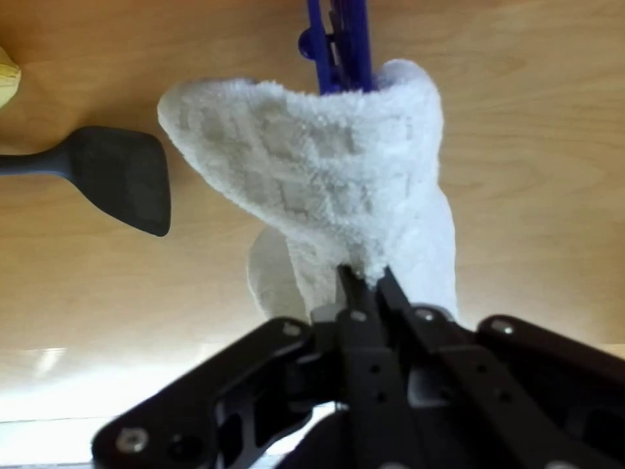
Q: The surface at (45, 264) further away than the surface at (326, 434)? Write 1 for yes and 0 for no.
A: 1
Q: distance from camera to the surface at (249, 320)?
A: Around 53.6 cm.
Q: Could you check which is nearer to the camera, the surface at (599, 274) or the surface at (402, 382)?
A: Closer: the surface at (402, 382)
